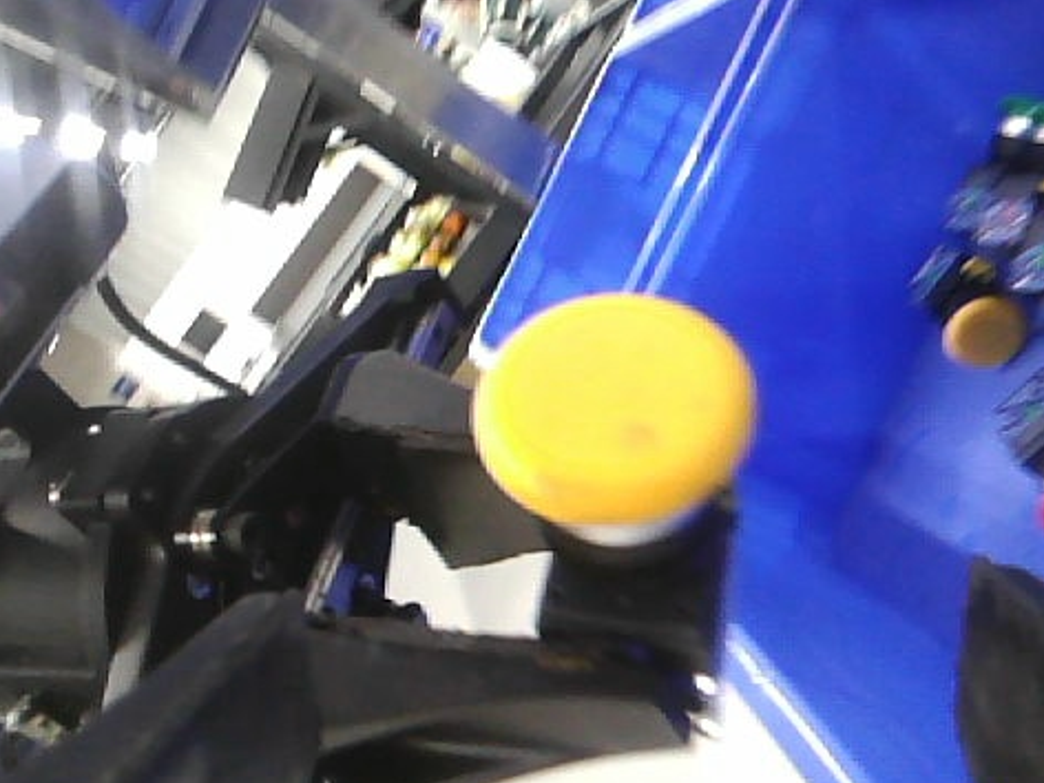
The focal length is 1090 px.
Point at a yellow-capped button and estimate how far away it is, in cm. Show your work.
Pixel: (616, 403)
Edges: (474, 409), (755, 409)
Apparent size = 755 − 474 = 281 px
True size ≈ 3.8 cm
Distance = focal length × true size / apparent size = 1090 × 3.8 / 281 = 14.7 cm
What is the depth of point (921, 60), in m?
0.583
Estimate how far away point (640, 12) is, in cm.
98.5
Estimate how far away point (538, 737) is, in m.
0.167
